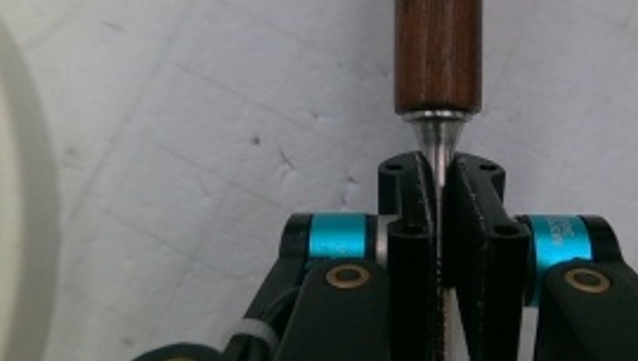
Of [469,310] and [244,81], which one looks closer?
[469,310]

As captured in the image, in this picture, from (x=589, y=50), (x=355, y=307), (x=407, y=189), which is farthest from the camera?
(x=589, y=50)

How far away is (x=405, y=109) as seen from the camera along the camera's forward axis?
0.297ft

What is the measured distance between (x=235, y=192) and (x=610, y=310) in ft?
0.290

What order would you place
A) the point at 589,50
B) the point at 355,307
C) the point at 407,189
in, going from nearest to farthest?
the point at 355,307
the point at 407,189
the point at 589,50

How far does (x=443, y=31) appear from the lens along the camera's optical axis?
3.39 inches

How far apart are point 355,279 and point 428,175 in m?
0.030

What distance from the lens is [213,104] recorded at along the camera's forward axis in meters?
0.130

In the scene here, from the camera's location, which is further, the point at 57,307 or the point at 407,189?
the point at 57,307

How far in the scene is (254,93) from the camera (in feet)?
0.424

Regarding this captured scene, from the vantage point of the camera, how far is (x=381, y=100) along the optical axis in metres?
0.125

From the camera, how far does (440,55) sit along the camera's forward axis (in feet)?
0.283

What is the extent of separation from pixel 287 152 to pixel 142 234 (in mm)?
39

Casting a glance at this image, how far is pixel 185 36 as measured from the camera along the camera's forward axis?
13.3 cm

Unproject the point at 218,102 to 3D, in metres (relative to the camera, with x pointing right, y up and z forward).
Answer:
(-0.024, 0.019, 0.130)

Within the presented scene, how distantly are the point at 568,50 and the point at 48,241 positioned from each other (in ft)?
0.435

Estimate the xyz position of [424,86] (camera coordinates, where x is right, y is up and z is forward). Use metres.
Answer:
(0.018, 0.016, 0.087)

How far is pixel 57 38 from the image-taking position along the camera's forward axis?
137mm

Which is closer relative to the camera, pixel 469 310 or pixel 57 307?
pixel 469 310

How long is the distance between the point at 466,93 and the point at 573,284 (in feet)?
0.123

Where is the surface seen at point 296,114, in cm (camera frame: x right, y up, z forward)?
(-0.5, 1.6, 12.7)

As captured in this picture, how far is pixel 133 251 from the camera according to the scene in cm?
12.7

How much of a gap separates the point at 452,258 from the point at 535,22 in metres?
0.072
